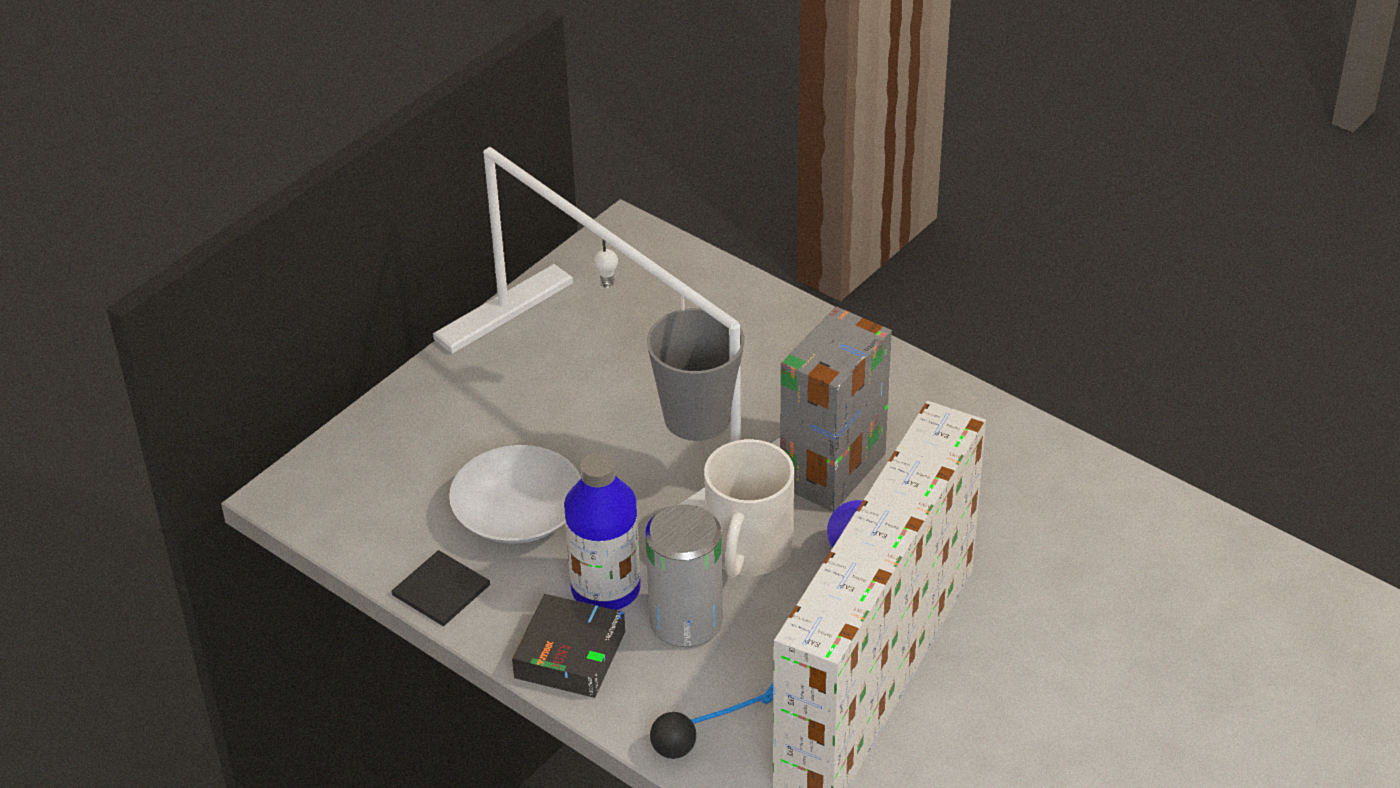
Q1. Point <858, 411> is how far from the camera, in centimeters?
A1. Around 219 cm.

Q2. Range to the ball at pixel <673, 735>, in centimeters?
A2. Around 200 cm.

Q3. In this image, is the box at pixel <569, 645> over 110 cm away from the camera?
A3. Yes.

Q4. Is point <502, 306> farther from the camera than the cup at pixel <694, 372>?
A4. Yes.

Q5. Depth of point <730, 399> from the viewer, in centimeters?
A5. Around 217 cm.

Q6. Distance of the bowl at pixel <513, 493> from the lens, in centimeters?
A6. Around 226 cm.

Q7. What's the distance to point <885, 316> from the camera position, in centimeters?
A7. Around 384 cm.

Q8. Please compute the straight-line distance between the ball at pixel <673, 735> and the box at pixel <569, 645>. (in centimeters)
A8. Around 14 cm.

